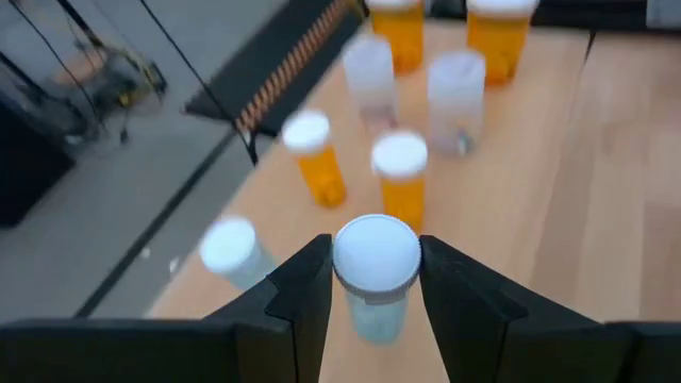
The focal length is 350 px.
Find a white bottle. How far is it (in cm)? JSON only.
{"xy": [458, 68], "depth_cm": 19.2}
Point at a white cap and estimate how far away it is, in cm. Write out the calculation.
Location: (377, 246)
Edge pixels: (377, 214), (377, 303)
Span in the image = 303 - 214 = 89 px
Physical span ~ 2.7 cm
Depth = focal length * physical span / span in the image = 350 * 2.7 / 89 = 10.6 cm
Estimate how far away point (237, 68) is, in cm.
214.4
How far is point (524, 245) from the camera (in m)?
0.186
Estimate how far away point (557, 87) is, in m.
0.248
